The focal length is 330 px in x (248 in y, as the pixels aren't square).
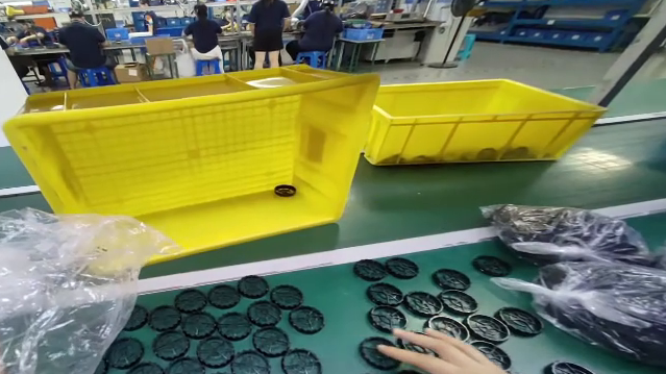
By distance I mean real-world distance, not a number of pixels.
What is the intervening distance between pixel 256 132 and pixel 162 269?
1.221 feet

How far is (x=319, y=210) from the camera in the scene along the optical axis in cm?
67.6

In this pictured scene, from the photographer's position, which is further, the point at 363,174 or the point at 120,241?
the point at 363,174

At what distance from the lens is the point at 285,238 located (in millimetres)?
616

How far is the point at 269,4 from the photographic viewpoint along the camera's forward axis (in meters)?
3.55

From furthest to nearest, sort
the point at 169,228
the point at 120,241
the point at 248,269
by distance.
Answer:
1. the point at 169,228
2. the point at 248,269
3. the point at 120,241

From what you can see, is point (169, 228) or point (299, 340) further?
point (169, 228)

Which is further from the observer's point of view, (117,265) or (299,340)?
(299,340)

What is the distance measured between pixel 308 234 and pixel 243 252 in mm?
133

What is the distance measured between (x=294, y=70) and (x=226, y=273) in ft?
1.46

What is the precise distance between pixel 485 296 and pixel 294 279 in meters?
0.27

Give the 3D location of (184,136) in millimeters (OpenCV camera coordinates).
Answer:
(-252, -120, 536)

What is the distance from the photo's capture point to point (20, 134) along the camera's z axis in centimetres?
26.7

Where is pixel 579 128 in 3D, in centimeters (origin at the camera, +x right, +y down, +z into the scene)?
(53.2, -17.4, 102.3)

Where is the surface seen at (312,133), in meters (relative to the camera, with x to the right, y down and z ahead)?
(-0.040, -0.129, 0.633)

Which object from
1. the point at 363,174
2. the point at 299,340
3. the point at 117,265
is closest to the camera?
the point at 117,265

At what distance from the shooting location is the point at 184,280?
45.0 cm

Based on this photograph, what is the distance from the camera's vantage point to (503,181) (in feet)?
3.35

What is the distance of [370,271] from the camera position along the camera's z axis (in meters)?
0.56

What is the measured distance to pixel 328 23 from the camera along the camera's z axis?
13.603 feet

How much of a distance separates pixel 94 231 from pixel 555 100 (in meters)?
1.21

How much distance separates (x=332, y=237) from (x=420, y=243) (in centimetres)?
14.6

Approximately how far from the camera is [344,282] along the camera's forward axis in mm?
527
